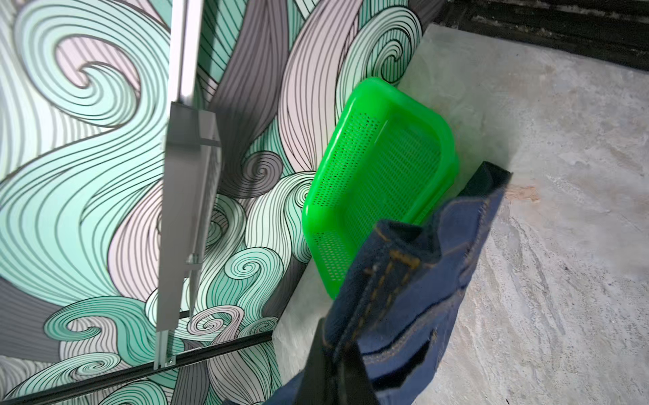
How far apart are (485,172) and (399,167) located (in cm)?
15.8

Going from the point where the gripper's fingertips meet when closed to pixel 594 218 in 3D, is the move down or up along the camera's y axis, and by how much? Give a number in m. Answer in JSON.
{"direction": "up", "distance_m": 0.031}

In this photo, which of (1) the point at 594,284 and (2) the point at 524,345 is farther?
(2) the point at 524,345

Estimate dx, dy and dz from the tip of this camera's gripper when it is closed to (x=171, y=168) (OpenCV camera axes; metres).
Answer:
(-0.187, -0.084, 0.170)

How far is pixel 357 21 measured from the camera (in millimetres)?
397

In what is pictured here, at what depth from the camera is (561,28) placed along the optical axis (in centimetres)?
29.3

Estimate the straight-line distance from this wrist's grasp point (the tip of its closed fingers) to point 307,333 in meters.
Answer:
0.73

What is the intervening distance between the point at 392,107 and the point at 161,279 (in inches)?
19.41

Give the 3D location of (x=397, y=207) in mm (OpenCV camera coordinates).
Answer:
(129, 15, 457)

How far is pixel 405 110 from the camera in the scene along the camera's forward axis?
34.8 cm

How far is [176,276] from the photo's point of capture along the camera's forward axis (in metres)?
0.37

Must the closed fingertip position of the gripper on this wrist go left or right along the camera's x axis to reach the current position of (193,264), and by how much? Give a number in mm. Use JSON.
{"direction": "left", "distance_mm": 224}

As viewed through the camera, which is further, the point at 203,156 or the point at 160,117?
the point at 160,117

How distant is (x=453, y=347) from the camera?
1.181ft

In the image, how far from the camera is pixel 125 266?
0.51m

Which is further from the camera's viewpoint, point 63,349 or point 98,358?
point 98,358

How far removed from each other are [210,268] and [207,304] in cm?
17.5

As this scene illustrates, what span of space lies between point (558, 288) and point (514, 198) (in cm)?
10.9

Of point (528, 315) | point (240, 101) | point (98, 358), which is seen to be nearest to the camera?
point (528, 315)

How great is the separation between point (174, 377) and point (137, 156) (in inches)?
31.09

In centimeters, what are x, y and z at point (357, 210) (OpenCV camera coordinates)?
(6.0, 2.5, 55.4)

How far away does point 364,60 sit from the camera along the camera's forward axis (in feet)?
1.46

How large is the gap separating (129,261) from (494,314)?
70.2 centimetres

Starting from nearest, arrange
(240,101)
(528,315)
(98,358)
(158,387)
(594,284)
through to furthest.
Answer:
(594,284) → (528,315) → (240,101) → (98,358) → (158,387)

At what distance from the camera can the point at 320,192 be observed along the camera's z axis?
56.5 centimetres

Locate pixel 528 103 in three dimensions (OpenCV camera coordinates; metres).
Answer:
(0.257, -0.119, 0.300)

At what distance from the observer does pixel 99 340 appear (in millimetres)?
611
